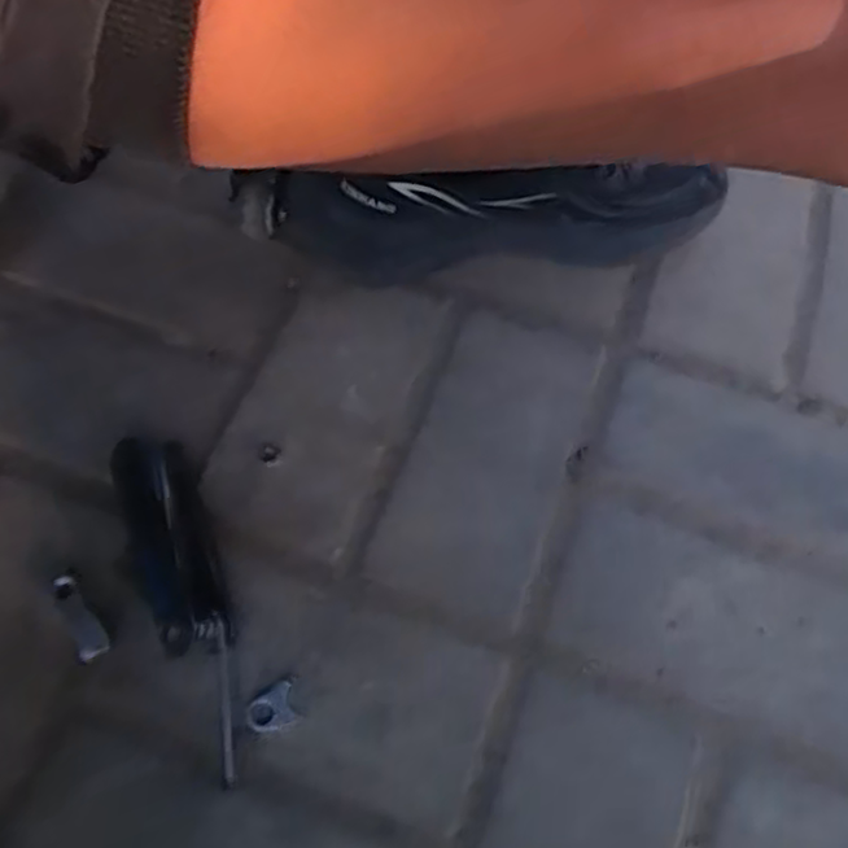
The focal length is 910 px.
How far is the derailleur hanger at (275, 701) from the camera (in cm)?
43.3
